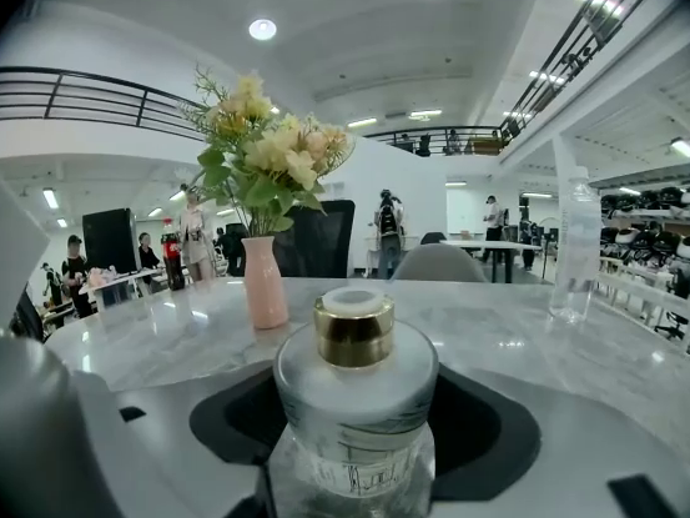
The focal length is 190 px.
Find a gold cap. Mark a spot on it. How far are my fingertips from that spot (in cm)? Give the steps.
Where the fingertips would meet: pixel (345, 359), depth ~ 10.7 cm
Gold cap: pixel (353, 321), depth ~ 6.2 cm
Forward = object depth - fingertip depth = 6.2 - 10.7 = -4.5 cm
Right of the fingertips ~ 0.6 cm
Down from the fingertips ~ -3.6 cm
Total distance = sqrt(forward**2 + right**2 + down**2) = sqrt((-4.5)**2 + 0.6**2 + (-3.6)**2) = 5.8 cm
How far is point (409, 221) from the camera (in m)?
3.07
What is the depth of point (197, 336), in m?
0.22
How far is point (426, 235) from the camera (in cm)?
276.5
